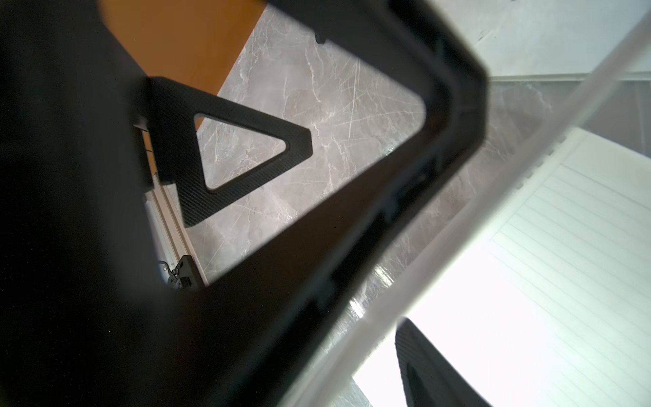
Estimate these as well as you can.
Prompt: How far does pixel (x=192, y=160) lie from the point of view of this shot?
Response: 12 centimetres

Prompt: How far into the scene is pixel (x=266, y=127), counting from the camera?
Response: 13 centimetres

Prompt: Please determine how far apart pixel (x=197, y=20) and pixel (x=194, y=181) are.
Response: 38 centimetres

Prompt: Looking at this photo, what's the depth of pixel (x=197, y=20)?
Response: 37 centimetres

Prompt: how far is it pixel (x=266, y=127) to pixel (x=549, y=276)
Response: 21 centimetres

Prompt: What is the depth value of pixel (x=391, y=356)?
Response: 21 centimetres

